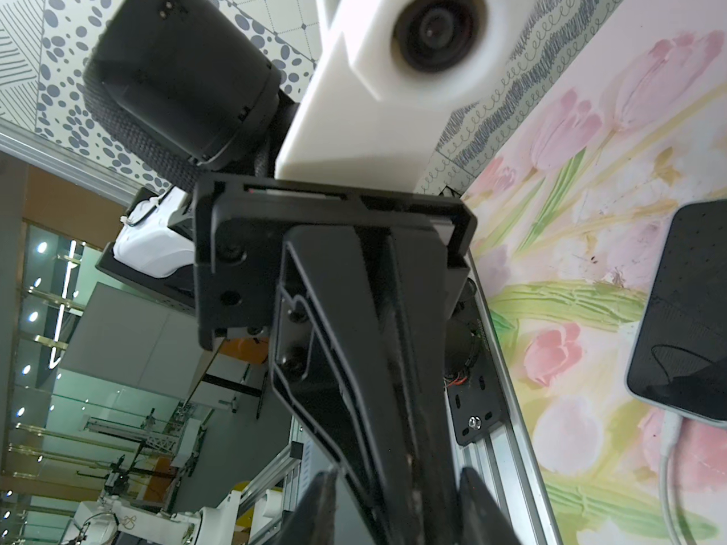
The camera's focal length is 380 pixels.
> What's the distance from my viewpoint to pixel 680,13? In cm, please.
36.8 cm
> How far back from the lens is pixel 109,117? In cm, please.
17.0 cm
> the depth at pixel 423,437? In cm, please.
9.1 cm
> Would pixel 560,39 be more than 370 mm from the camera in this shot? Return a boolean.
true
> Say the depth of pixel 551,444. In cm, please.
32.6 cm
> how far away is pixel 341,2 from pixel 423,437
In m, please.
0.096 m
